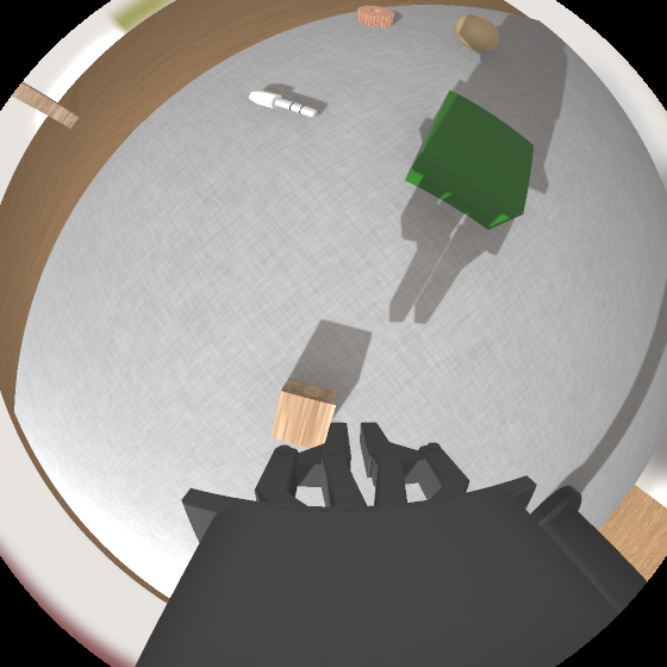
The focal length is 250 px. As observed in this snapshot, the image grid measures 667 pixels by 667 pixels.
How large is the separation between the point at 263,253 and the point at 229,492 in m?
0.163

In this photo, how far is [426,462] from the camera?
0.067 metres

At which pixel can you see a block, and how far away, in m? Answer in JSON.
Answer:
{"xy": [304, 413], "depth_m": 0.113}

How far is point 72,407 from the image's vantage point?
14.0 cm

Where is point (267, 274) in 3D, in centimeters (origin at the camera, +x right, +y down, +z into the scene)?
(-3.5, -3.1, 12.5)

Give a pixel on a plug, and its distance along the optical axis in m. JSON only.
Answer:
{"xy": [279, 103], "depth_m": 0.105}

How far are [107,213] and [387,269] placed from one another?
0.210 metres

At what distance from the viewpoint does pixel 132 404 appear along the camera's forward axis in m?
0.136

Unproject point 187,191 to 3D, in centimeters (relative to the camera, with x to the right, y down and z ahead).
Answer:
(-9.1, -8.9, 11.9)

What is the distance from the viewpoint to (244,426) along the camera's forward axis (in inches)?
5.35

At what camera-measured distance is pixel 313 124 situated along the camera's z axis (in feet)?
0.373

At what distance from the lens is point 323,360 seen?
0.131 meters

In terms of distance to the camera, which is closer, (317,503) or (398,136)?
(398,136)

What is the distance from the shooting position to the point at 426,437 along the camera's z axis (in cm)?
13.6

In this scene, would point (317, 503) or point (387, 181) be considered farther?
point (317, 503)

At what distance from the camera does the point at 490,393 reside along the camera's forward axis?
13.2 cm

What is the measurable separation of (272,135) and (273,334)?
12.2 centimetres

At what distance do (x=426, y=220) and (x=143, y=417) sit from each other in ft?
0.743
